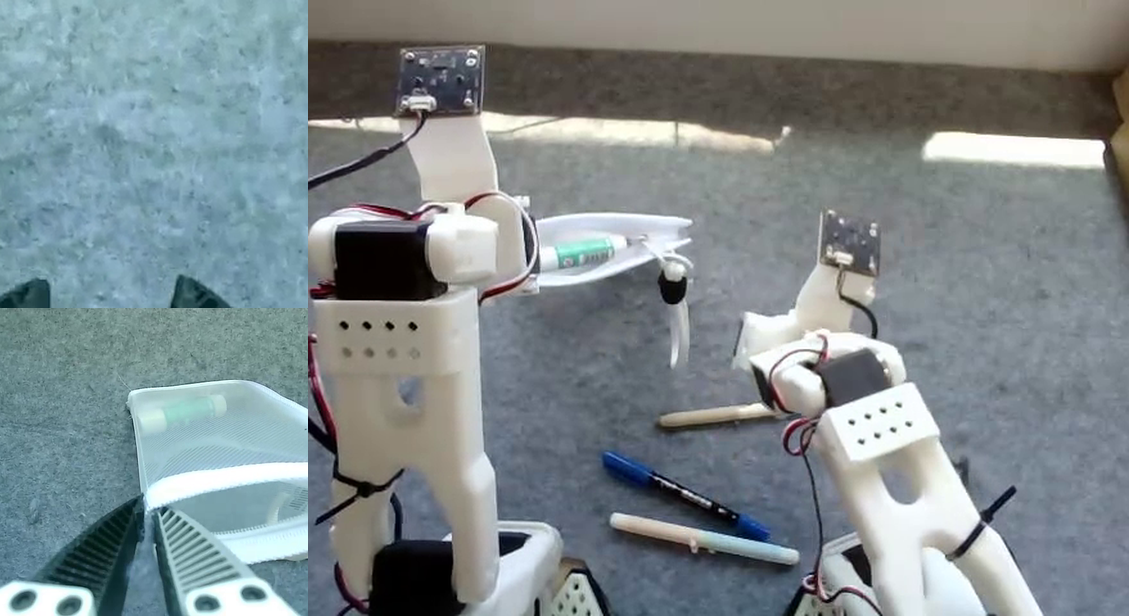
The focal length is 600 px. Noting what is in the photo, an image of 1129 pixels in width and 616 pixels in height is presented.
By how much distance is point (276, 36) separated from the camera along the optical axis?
0.626ft

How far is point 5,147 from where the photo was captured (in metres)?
0.203

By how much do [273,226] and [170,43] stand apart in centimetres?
6.6

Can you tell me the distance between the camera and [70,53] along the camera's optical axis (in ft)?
0.667

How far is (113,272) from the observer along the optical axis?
191mm

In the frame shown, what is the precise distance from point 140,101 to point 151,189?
29mm

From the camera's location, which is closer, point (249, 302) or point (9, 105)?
point (249, 302)

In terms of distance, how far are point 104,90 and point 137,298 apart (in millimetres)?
68

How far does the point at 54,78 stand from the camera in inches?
7.99

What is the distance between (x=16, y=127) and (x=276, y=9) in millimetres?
91

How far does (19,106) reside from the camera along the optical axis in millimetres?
204

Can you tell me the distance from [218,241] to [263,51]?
59 millimetres

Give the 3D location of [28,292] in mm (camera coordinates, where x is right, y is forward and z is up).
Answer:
(-26, 121, -28)

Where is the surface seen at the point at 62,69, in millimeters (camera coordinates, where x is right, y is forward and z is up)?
(-31, 203, 28)

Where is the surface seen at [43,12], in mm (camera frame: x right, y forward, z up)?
(-38, 207, 48)

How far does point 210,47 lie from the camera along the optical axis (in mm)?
194

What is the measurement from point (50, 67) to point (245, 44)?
64 mm

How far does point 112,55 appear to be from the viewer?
200 mm

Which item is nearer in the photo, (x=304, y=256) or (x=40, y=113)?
(x=304, y=256)

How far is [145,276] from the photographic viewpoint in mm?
189
